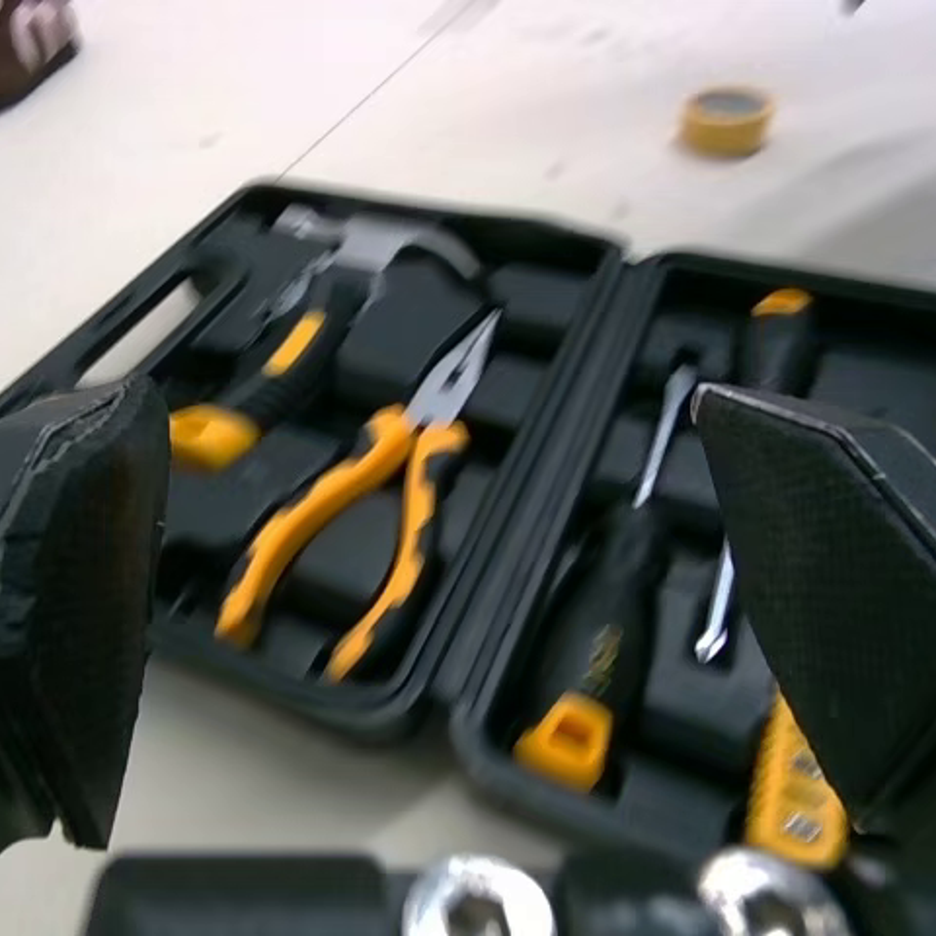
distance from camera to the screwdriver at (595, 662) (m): 0.190
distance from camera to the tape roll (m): 0.379
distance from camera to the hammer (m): 0.249
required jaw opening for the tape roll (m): 0.041
